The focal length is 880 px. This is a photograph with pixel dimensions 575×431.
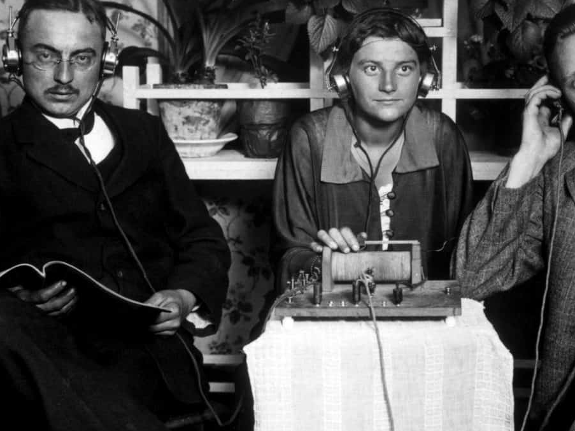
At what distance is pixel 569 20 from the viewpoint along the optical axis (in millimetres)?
2305

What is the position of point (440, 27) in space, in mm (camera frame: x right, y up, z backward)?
(526, 646, -3018)

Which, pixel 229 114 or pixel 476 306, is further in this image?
pixel 229 114

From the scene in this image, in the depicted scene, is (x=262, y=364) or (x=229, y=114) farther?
(x=229, y=114)

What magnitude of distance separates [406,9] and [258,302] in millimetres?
1451

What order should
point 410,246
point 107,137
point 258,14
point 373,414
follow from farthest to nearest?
point 258,14 > point 107,137 > point 410,246 > point 373,414

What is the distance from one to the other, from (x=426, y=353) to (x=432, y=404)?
11cm

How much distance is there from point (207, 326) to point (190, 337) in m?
0.07

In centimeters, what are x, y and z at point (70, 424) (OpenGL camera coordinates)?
(-52, -51, -216)

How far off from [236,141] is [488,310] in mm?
1236

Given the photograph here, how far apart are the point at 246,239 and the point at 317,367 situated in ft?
6.95

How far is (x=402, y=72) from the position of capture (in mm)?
2664

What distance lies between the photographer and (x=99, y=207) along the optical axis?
105 inches

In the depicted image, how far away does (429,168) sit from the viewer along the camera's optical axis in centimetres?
279

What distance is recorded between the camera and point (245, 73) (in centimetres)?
366

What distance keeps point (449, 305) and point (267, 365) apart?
0.41m

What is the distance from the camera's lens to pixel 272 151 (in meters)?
3.28

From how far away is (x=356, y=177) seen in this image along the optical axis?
278cm

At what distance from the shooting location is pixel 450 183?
2823mm

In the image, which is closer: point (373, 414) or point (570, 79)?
point (373, 414)

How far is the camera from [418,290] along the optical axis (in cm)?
204

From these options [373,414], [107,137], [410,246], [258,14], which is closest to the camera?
[373,414]

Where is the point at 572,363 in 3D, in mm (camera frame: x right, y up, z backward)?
(761, -394, -2314)
